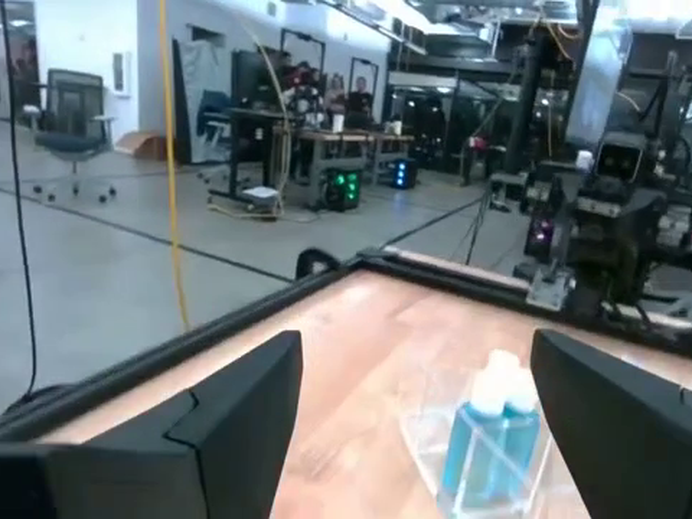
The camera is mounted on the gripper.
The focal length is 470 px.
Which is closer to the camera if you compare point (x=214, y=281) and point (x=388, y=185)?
point (x=214, y=281)
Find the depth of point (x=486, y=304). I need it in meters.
0.69 meters
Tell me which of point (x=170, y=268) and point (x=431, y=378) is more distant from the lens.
point (x=170, y=268)
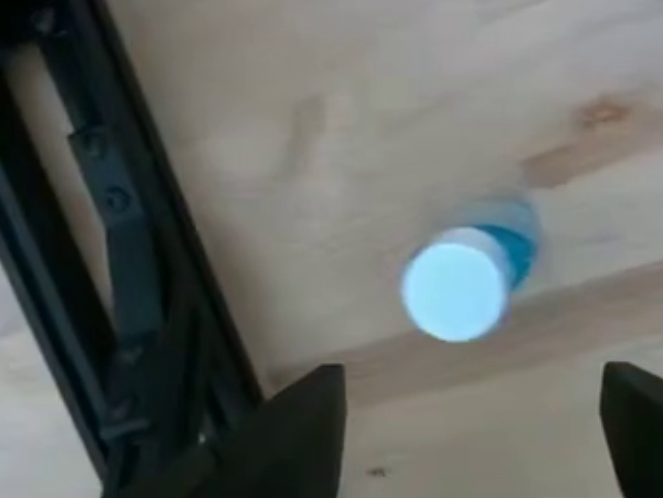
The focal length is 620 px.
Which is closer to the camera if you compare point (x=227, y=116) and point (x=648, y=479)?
point (x=648, y=479)
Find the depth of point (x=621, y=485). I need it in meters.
0.09 meters
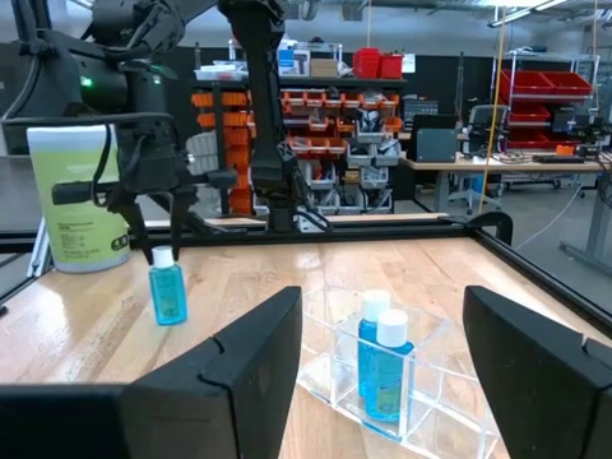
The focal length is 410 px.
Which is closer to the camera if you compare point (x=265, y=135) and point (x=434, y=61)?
point (x=265, y=135)
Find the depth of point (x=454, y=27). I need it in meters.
4.93 meters
